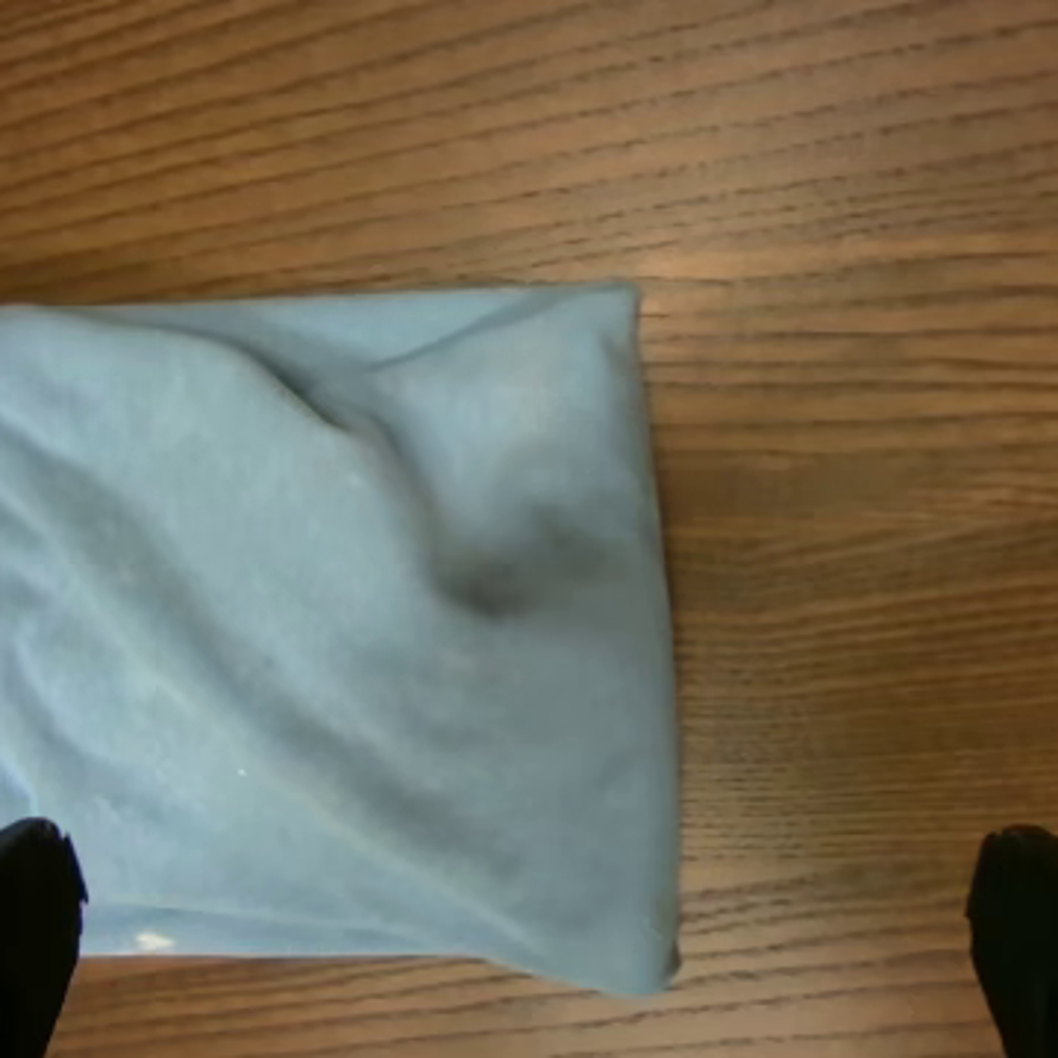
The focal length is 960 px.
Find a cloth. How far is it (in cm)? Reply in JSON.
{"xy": [233, 586], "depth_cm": 26.0}
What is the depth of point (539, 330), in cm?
24.6
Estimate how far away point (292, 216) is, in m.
0.251
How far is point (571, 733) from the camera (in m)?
0.260
